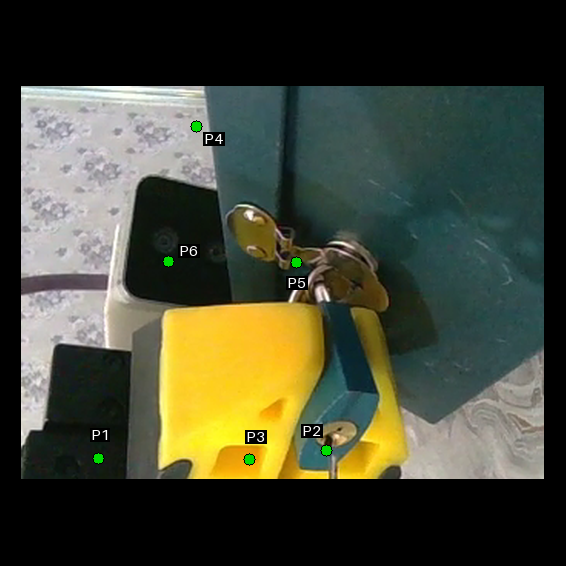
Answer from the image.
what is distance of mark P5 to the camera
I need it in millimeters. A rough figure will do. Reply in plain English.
It's 136 millimetres away.
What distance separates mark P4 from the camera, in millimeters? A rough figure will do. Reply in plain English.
Mark P4 sits about 861 millimetres away.
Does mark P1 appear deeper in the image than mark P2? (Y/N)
Y
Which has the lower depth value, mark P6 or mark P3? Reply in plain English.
Mark P3 is nearer the lens.
